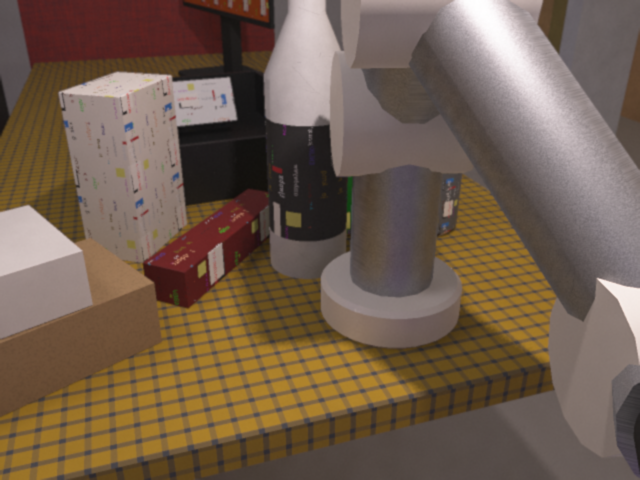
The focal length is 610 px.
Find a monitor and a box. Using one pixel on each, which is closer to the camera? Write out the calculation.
Monitor: at (232, 29), depth ≈ 134.2 cm
Box: at (126, 161), depth ≈ 56.5 cm
Depths: 56.5 < 134.2
Closer: box
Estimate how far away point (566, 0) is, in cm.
404.1
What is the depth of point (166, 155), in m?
0.630
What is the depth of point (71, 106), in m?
0.555
